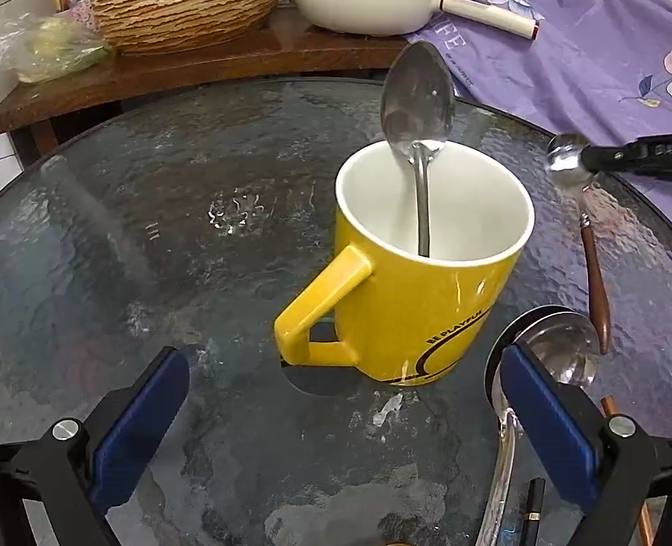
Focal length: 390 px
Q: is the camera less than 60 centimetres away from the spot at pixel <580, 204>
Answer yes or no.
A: Yes.
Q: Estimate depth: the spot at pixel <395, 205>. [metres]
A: 0.186 metres.
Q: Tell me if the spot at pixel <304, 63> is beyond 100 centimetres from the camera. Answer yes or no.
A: No.
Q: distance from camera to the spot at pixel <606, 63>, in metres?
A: 0.554 metres.
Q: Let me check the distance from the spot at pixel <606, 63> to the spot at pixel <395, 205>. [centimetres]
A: 73.2 centimetres.
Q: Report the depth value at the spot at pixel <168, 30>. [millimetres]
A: 494 millimetres.
